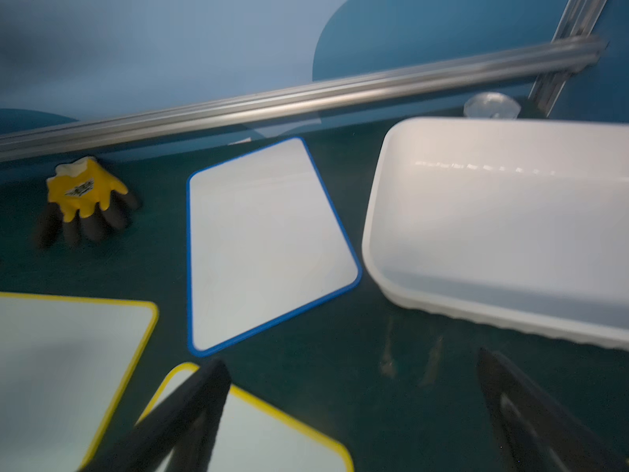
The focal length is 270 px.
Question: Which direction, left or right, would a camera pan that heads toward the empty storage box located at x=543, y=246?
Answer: Right

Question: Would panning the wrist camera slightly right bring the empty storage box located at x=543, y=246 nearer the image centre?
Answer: Yes

